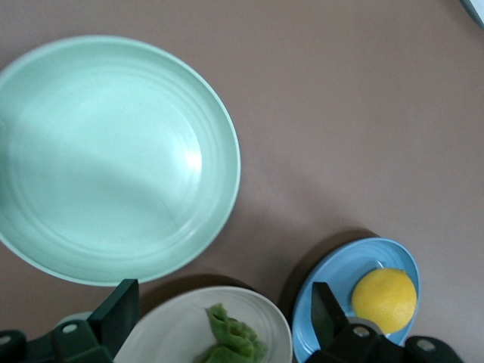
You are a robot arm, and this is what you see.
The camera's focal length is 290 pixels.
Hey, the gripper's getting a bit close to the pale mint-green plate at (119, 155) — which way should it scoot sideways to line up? Left
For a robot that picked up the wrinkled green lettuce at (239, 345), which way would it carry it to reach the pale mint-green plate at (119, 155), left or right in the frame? Left
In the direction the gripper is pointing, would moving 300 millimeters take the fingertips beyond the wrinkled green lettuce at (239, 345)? Yes
